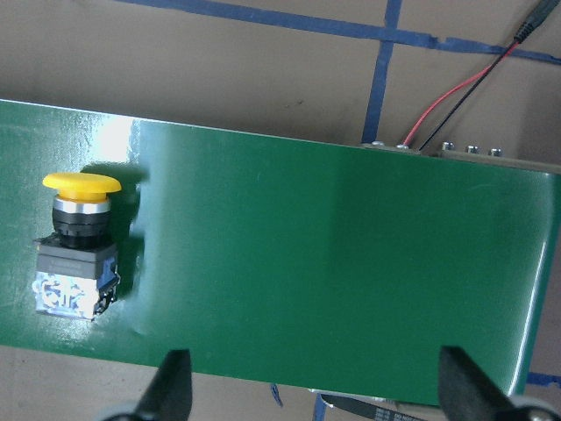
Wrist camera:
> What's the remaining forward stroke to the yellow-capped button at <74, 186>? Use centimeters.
Approximately 6.9 cm.
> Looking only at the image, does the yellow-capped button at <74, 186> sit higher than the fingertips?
Yes.
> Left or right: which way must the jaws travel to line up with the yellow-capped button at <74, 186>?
Left.
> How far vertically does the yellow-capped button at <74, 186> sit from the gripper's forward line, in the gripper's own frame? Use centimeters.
Up: 6.4 cm.
